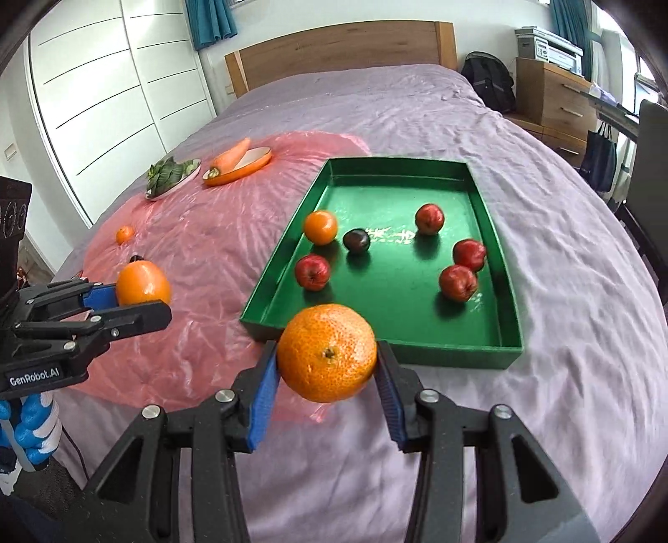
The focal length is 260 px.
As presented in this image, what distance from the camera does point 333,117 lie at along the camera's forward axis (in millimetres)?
689

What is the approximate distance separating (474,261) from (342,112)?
29.52 inches

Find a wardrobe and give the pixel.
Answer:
(104, 84)

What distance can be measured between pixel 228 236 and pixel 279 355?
0.256m

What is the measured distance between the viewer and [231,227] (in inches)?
13.26

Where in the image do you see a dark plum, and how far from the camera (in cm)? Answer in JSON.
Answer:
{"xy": [356, 241], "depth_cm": 25.3}

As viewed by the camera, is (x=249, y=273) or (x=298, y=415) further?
(x=249, y=273)

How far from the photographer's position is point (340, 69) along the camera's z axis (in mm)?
1239

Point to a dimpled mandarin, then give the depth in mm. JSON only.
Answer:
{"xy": [326, 334], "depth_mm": 101}

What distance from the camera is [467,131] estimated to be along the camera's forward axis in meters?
0.482

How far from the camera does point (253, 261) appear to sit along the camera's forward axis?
0.283 m

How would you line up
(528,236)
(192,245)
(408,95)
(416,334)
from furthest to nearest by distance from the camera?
(408,95), (192,245), (528,236), (416,334)

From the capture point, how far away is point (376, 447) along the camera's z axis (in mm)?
139

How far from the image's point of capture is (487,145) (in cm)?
41.7

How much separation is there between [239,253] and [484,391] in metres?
0.285

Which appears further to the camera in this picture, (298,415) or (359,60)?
(359,60)

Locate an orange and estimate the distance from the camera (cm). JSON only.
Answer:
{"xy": [320, 227], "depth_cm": 26.6}

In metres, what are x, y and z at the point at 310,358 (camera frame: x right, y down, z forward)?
(-0.006, 0.030, 0.098)

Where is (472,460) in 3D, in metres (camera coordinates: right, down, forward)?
(0.097, 0.118, 0.118)

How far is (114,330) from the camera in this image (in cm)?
10.1

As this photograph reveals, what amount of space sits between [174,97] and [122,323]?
191.0 cm
